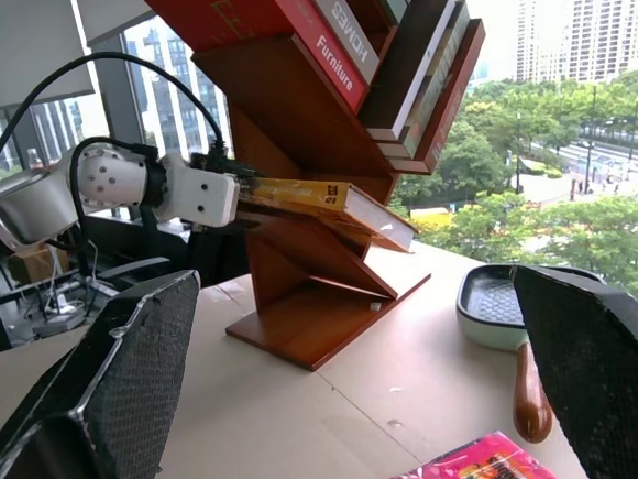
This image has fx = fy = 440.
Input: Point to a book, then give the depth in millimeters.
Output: x=329, y=198, 349 mm
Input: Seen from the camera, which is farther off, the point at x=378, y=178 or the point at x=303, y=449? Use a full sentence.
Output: Comparing the point at x=303, y=449 and the point at x=378, y=178, the more distant object is the point at x=378, y=178.
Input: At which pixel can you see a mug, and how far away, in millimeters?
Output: I don't see any mug in this image.
